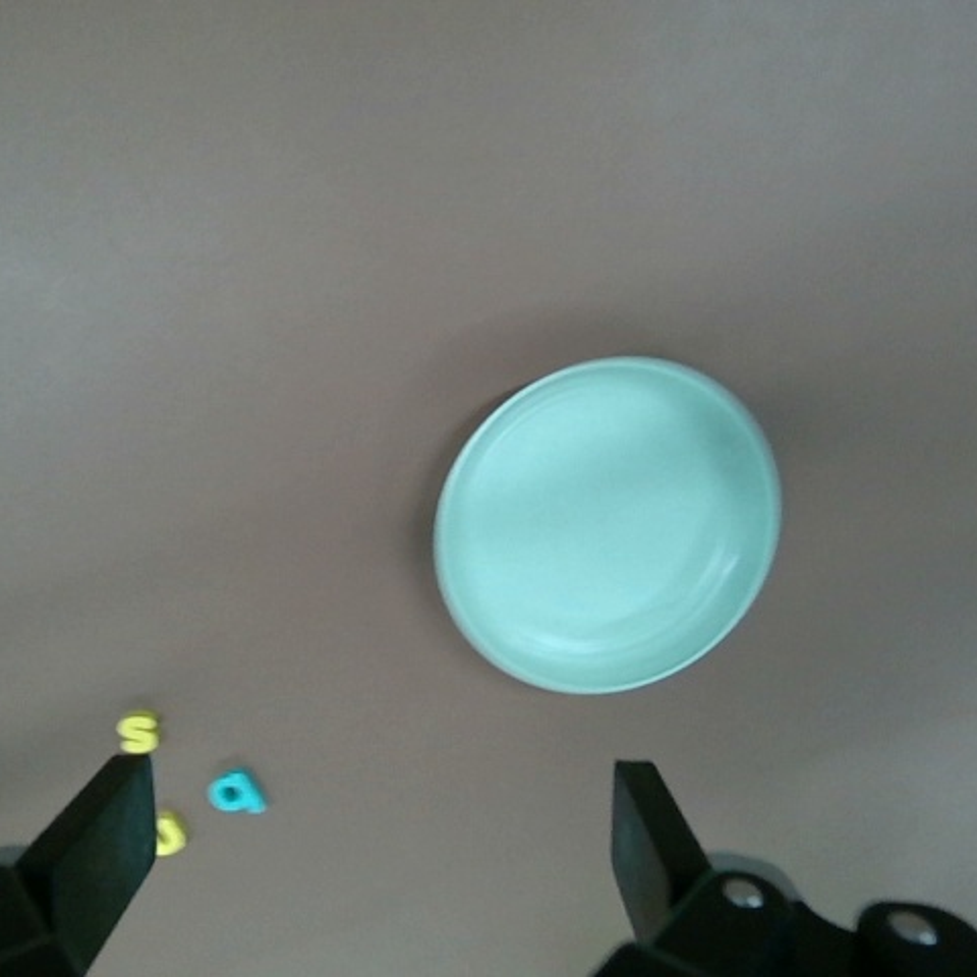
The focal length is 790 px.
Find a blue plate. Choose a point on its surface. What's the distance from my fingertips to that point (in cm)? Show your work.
Where the fingertips would meet: at (390, 778), depth ~ 16.4 cm
Blue plate: at (607, 530), depth ~ 46.9 cm
Forward = object depth - fingertip depth = 46.9 - 16.4 = 30.5 cm
Right of the fingertips ~ 10.9 cm
Down from the fingertips ~ -3.7 cm
Straight-line distance = sqrt(forward**2 + right**2 + down**2) = sqrt(30.5**2 + 10.9**2 + (-3.7)**2) = 32.6 cm
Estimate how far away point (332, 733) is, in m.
0.49
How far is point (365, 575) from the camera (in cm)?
46.4
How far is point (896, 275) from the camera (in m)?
0.45
